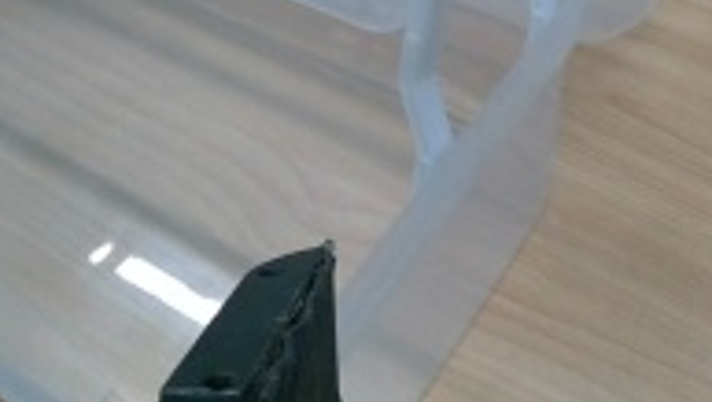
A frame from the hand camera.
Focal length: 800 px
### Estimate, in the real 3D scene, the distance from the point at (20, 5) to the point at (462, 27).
approx. 8.3 in

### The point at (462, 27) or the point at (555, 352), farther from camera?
the point at (462, 27)

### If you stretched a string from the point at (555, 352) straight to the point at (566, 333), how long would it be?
approx. 0.3 in

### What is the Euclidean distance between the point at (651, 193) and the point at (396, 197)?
approx. 3.8 in

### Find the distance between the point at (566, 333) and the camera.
approx. 10.5 in

